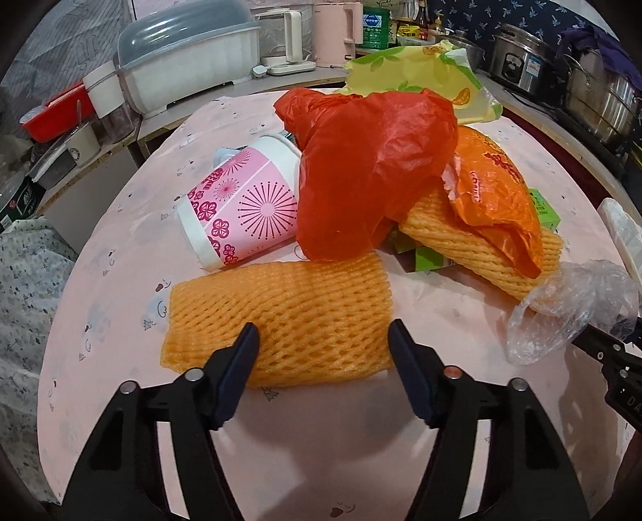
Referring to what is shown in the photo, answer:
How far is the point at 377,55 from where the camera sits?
155 mm

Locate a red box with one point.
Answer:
[55, 112]

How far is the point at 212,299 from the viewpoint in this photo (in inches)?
4.86

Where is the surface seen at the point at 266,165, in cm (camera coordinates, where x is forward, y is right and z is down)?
(13.9, -3.3, -5.7)

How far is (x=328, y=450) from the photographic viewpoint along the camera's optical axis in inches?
3.61

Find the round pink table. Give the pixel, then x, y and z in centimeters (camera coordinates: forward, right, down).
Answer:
[321, 441], at (9.5, 0.0, 8.7)

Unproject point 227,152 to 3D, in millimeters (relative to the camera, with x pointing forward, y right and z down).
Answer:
(177, -77, -87)

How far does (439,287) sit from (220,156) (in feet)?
0.633

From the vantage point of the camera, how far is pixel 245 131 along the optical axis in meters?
0.274

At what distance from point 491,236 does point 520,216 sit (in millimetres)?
21

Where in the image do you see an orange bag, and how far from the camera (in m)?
(498,192), 0.102 m

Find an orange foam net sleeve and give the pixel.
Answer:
[280,316]

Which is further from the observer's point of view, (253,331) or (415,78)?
(415,78)

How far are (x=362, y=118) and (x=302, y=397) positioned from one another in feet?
0.431

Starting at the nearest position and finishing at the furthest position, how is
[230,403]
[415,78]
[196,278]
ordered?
[230,403], [196,278], [415,78]

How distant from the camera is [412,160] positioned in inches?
3.54

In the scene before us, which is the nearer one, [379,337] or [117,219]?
[379,337]

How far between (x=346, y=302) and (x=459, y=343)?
70mm

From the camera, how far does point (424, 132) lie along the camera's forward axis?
8.5 cm

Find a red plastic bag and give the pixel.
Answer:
(369, 168)

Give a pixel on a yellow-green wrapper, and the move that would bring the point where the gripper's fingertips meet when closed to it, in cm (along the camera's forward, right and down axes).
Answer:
(421, 76), offset (2.3, 8.5, -19.1)

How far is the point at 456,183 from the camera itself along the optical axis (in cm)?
10.8

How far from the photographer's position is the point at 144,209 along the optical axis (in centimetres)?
20.0
